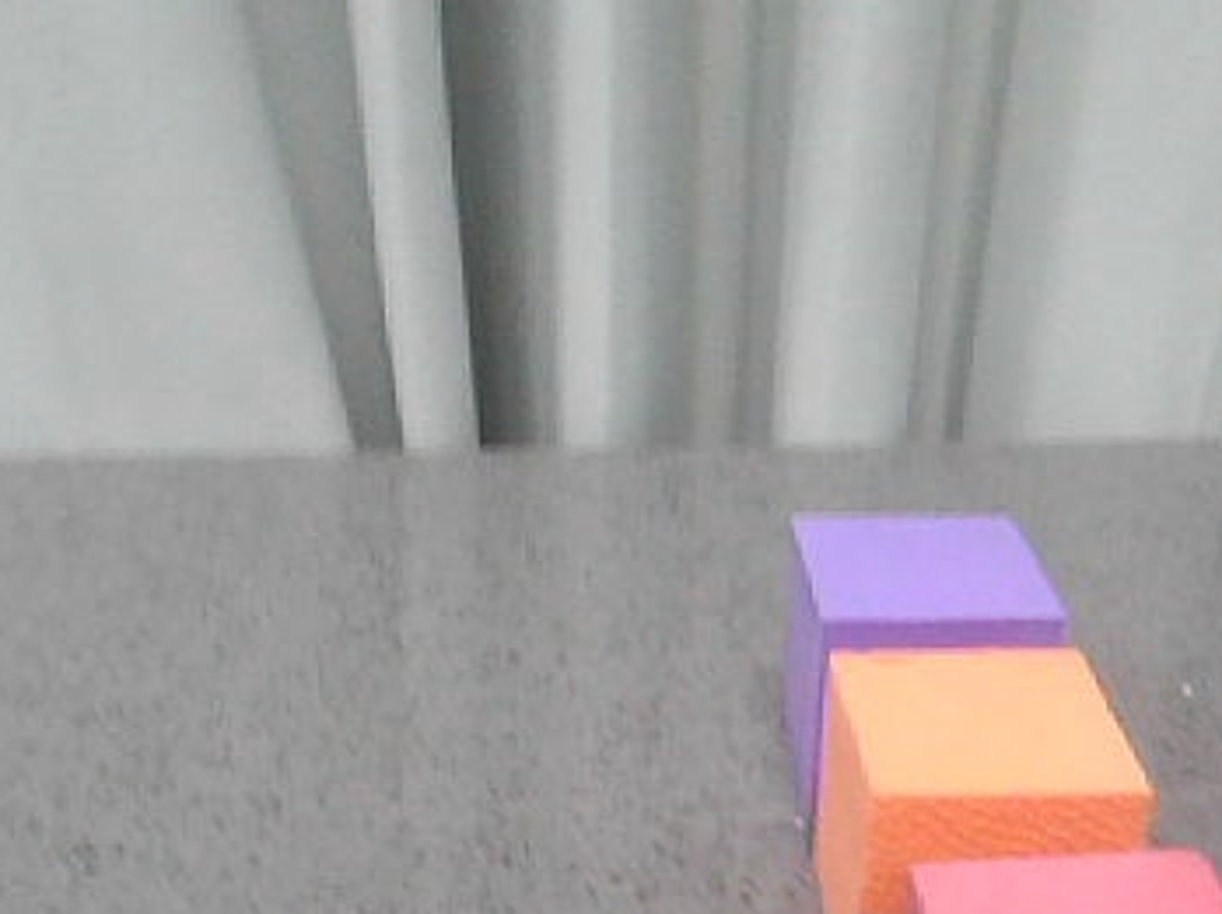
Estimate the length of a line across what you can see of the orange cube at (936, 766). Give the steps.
True span ≈ 6.9 cm
Opposite edges: (816, 808), (1107, 709)
Span in the image = √((1107 - 816)² + (808 - 709)²) = 307 px
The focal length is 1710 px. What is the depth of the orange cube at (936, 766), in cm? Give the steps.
Depth = focal length · true span / span in the image = 1710 · 6.9 / 307 = 38.4 cm
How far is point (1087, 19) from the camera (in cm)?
61.9
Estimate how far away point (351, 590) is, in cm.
53.1
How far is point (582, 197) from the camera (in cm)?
61.1
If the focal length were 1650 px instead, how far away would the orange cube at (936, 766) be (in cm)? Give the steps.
Depth = focal length · true span / span in the image = 1650 · 6.9 / 307 = 37.1 cm
